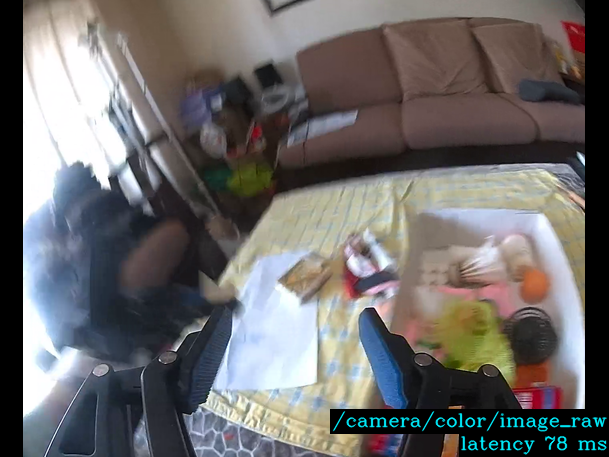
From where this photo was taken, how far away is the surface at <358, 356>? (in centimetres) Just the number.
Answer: 25.5
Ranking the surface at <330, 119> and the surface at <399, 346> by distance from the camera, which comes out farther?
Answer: surface at <330, 119>
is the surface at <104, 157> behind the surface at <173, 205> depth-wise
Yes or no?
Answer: yes
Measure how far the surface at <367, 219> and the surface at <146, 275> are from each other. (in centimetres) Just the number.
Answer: 73.0
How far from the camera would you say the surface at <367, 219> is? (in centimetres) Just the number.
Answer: 45.4
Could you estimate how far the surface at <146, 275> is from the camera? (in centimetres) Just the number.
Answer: 71.2
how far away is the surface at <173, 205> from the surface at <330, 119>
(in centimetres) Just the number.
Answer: 87.7
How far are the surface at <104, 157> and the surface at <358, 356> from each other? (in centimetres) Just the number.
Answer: 157.9
